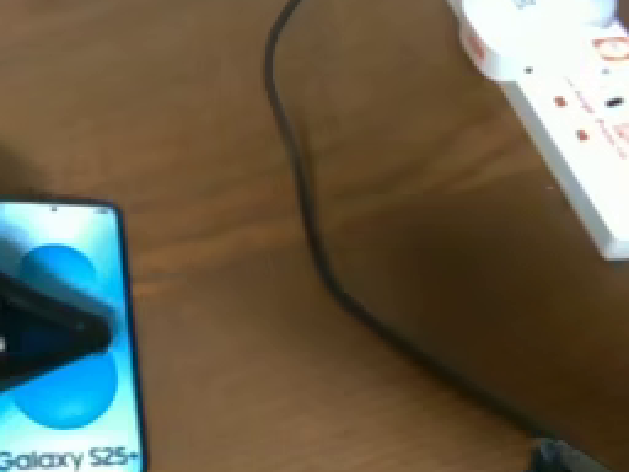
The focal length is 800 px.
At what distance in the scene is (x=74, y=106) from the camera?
0.497 m

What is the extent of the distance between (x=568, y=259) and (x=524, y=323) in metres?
0.040

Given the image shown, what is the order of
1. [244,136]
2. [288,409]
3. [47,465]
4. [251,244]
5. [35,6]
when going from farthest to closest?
[35,6] → [244,136] → [251,244] → [288,409] → [47,465]

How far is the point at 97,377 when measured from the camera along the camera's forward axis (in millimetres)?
385

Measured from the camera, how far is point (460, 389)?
386 mm

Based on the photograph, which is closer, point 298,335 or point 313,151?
point 298,335

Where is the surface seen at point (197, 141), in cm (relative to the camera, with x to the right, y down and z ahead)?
(-7.0, -5.6, 47.1)

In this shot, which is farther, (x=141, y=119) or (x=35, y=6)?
(x=35, y=6)

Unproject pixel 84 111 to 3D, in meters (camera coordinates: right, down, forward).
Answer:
(-0.147, -0.079, 0.494)

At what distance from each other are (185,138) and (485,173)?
6.72 inches

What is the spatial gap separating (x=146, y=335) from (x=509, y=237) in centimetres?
19.2

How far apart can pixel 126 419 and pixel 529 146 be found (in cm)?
25.2

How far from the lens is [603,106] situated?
417 mm

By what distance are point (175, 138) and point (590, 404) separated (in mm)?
263

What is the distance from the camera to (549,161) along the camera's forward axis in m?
0.430

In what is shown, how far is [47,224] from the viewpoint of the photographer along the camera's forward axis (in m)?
0.431

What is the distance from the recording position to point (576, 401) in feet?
1.242

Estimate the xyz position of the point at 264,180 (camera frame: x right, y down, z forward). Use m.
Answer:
(-0.030, -0.031, 0.453)

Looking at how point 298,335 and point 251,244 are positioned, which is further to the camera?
point 251,244

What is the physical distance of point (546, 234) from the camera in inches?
16.43

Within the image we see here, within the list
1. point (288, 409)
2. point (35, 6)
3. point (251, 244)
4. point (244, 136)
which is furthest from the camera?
point (35, 6)

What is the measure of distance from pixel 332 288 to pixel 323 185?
0.208 ft

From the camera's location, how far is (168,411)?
395 millimetres
